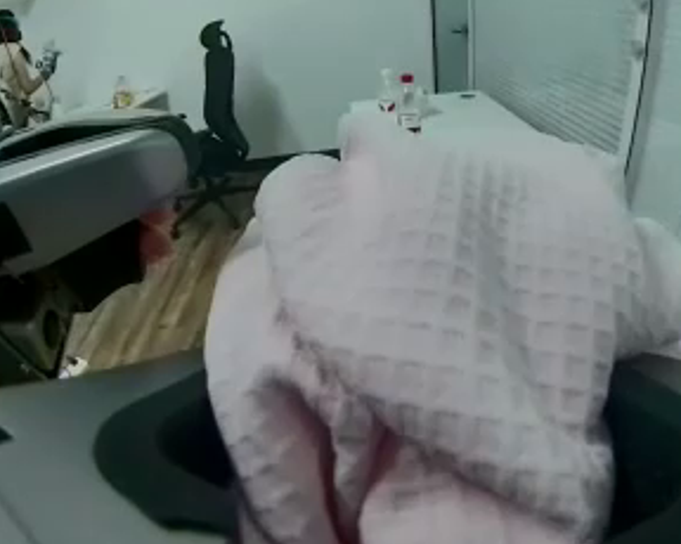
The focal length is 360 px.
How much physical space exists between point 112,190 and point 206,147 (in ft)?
7.198

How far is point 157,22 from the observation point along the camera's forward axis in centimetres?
212.9

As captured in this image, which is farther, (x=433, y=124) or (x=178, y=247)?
(x=178, y=247)

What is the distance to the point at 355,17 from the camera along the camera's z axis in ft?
6.689

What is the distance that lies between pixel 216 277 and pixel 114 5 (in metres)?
2.193

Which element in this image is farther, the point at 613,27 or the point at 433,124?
the point at 433,124

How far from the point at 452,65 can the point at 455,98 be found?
0.699 m

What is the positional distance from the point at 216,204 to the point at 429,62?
178.4 cm

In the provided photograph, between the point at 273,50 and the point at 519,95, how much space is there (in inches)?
75.44

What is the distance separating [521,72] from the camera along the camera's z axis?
0.959 m

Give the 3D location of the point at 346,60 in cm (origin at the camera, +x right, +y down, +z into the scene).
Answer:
(-0.4, -148.1, 225.0)

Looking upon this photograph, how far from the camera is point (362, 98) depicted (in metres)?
2.427

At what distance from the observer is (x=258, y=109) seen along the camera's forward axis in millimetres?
2534

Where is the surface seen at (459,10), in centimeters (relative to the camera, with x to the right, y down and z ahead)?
(57.2, -129.4, 139.7)

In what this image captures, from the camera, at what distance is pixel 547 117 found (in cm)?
88.9

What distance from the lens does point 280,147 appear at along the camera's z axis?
2.727 m

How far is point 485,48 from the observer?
3.936 feet

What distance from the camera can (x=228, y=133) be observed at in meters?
2.074

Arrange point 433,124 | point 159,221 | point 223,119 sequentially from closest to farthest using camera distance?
point 159,221 < point 433,124 < point 223,119

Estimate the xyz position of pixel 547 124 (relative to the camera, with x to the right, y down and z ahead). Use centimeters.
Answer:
(62.8, -42.6, 90.1)

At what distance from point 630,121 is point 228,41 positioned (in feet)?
6.765

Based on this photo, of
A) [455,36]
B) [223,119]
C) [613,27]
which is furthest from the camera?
[223,119]

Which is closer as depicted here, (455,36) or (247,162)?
(455,36)
